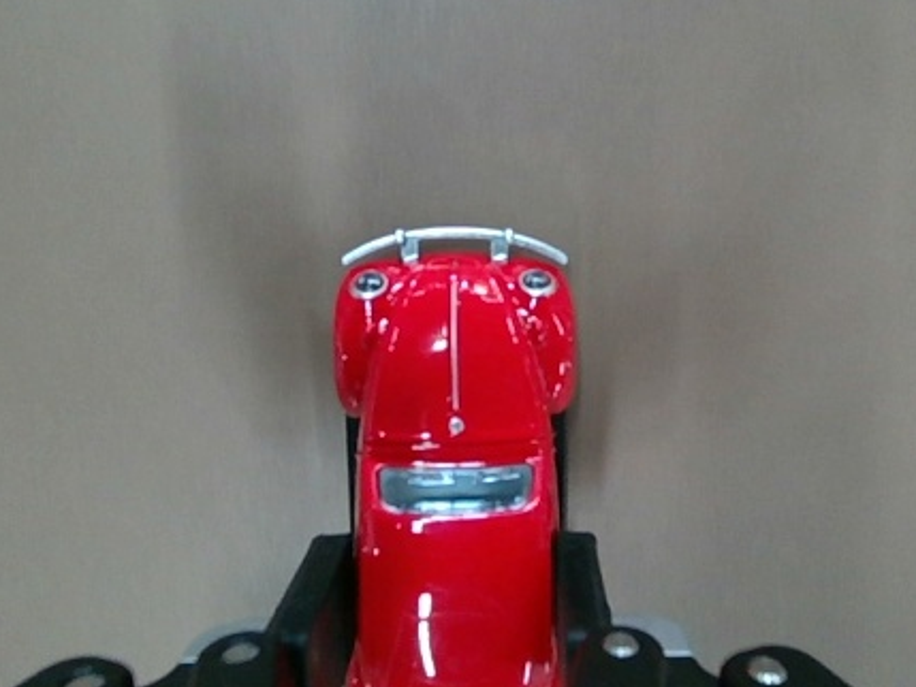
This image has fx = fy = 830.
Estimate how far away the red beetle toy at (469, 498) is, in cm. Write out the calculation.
Real size ≈ 3.5 cm
Endpoints: (355, 498), (560, 498)
Apparent size = 560 - 355 = 205 px
Depth = focal length · real size / apparent size = 830 · 3.5 / 205 = 14.2 cm
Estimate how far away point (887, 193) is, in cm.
16.8
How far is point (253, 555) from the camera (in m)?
0.17
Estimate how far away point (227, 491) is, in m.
0.17
